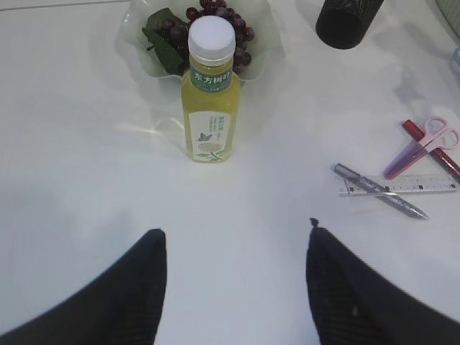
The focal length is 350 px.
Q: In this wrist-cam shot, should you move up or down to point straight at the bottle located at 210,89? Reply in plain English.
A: Shift up, then it points at the bottle located at 210,89.
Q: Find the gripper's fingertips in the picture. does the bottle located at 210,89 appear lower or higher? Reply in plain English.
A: In the picture, the bottle located at 210,89 appears higher than the gripper's fingertips.
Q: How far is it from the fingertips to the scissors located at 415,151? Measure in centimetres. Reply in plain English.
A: 44.8 cm, roughly.
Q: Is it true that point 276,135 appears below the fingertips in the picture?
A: No.
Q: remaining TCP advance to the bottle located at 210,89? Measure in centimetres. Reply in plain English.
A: Still 23.6 cm.
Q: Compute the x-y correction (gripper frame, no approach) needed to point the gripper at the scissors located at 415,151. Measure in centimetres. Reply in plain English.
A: To line the gripper up with the scissors located at 415,151 in its own frame, it should move 24.9 cm right and 9.1 cm down.
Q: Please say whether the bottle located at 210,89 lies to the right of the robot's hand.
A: No
